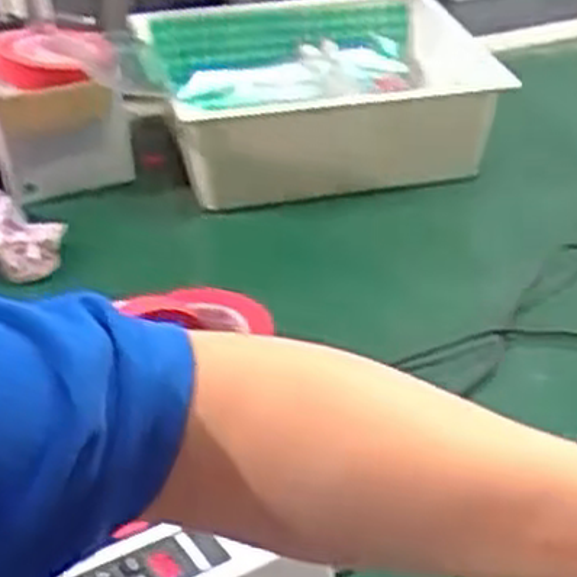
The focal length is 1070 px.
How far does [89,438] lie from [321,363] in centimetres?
8.1

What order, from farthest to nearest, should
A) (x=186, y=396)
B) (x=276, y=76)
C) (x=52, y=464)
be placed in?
(x=276, y=76) > (x=186, y=396) > (x=52, y=464)

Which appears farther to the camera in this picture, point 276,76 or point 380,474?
point 276,76

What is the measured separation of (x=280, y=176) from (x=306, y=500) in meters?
0.82

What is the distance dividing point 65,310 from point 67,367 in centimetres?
3.2

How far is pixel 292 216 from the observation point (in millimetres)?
1166

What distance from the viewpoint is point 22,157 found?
123.0cm

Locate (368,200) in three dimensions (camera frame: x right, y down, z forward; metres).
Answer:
(0.087, -0.093, 1.161)

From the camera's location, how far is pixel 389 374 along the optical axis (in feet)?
1.17

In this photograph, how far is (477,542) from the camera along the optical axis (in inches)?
13.02

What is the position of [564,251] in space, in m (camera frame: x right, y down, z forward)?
(0.282, -0.038, 1.082)

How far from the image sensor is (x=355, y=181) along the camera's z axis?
116.4cm

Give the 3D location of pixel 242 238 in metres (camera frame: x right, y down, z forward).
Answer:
(-0.049, -0.053, 1.201)

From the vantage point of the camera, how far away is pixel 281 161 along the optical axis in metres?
1.14

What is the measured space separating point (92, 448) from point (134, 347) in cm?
3.8

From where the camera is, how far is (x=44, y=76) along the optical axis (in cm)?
113.6

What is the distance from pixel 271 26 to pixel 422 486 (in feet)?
3.27

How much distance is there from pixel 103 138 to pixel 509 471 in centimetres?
91.6

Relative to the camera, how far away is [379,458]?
1.123ft

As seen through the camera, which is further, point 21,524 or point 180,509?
point 180,509

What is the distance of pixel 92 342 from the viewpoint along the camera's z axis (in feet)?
1.14

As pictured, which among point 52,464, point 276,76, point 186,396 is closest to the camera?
point 52,464
